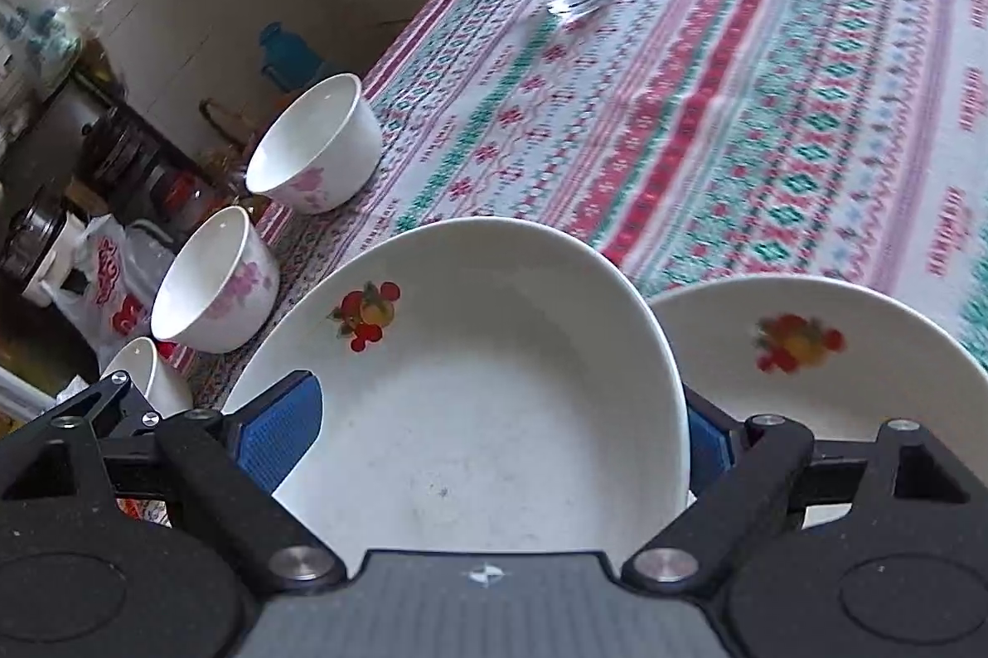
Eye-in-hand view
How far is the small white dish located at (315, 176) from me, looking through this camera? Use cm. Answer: It's about 39.5 centimeters away.
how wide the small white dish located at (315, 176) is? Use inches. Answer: I'd put it at 3.6 inches.
